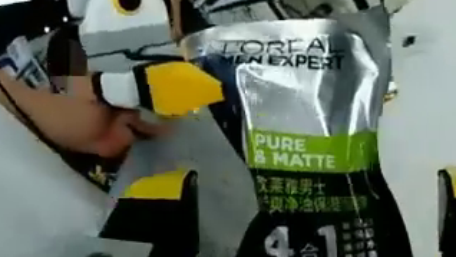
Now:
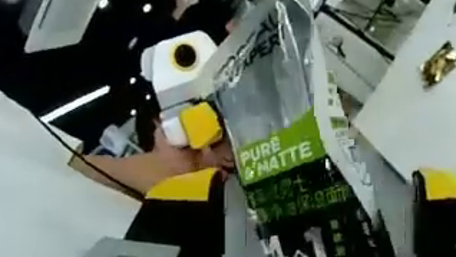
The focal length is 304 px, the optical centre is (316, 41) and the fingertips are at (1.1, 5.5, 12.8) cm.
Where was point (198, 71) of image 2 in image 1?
[139, 18]
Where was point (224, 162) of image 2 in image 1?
[136, 124]
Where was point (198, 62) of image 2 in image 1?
[141, 8]
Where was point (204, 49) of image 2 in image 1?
out of view
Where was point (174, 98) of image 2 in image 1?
[113, 43]
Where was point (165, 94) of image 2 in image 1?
[105, 36]
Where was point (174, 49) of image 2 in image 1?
out of view
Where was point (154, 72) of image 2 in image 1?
[89, 3]
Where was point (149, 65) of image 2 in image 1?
out of view
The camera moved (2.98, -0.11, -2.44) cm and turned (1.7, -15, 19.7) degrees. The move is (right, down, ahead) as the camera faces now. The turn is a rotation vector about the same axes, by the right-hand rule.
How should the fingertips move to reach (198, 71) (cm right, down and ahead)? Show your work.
In image 1: (139, 18)
Lens distortion: too large to triangulate
Depth ≈ 24.9 cm
Right of the camera ≈ -10.3 cm
Down from the camera ≈ 2.6 cm
From the fingertips = (right, down, depth) - fingertips = (-10.3, 2.6, 24.9) - (1.1, 5.5, 12.8) = (-11.4, -2.9, 12.1) cm
Would closing now pinch that exact spot? no
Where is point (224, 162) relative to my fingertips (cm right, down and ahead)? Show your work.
In image 1: (136, 124)
Lens distortion: too large to triangulate
Depth ≈ 28.2 cm
Right of the camera ≈ -9.4 cm
Down from the camera ≈ 12.4 cm
From the fingertips = (right, down, depth) - fingertips = (-9.4, 12.4, 28.2) - (1.1, 5.5, 12.8) = (-10.5, 6.9, 15.4) cm
Would closing now pinch that exact spot? no
